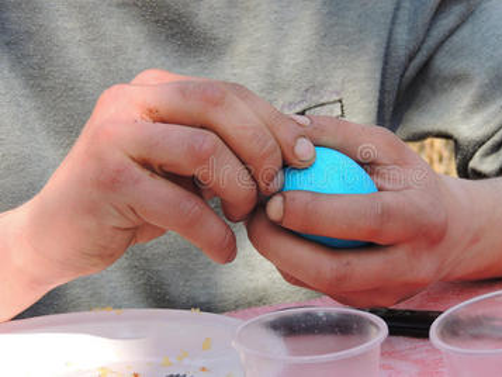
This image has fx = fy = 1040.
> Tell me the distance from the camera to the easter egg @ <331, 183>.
44.6 cm
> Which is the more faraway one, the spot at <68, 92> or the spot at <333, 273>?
the spot at <68, 92>
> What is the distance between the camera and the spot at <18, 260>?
45.8 cm
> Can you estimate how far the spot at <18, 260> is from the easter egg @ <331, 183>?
14.2 cm
